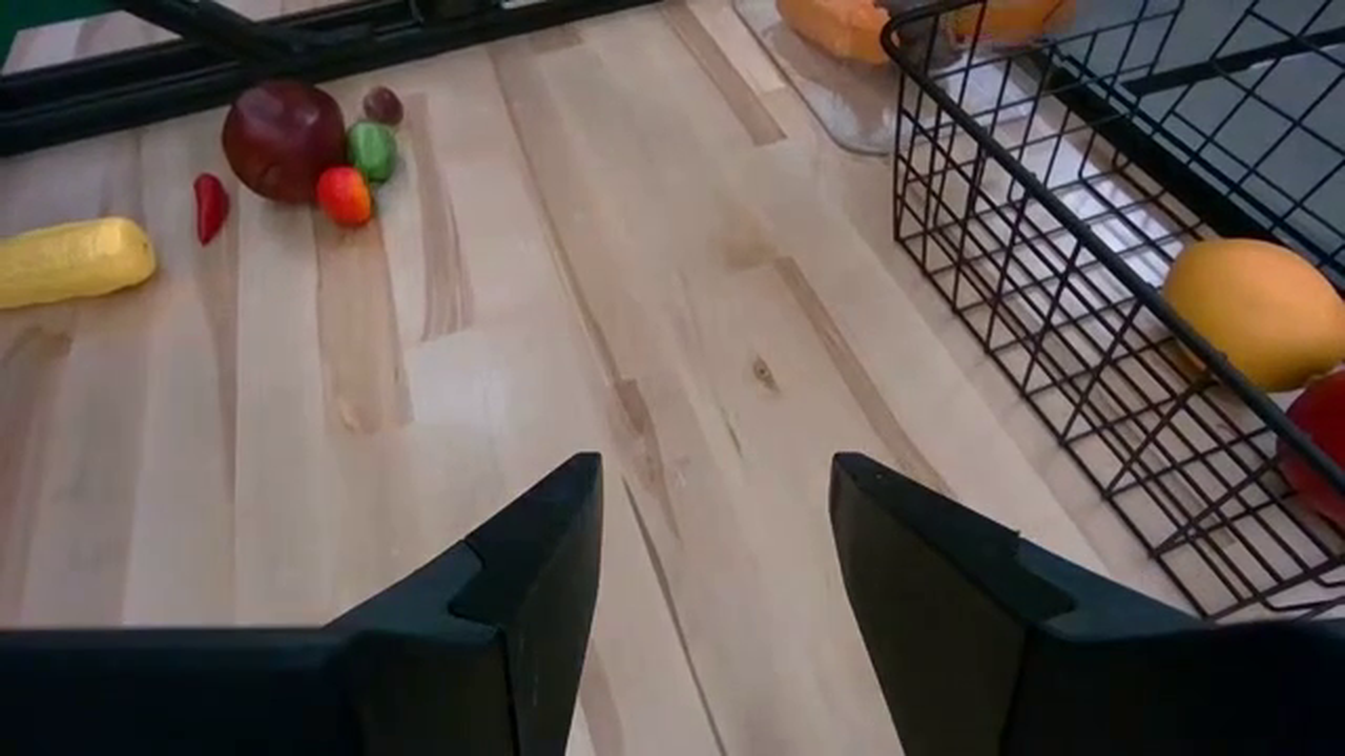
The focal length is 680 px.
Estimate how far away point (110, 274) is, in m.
0.378
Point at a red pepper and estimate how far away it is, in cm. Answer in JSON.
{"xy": [213, 198], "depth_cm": 42.7}
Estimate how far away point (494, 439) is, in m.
0.331
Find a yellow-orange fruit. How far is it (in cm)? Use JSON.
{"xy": [1249, 292], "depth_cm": 29.2}
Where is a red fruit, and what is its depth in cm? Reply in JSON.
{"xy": [282, 137], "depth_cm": 39.8}
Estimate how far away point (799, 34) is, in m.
0.510
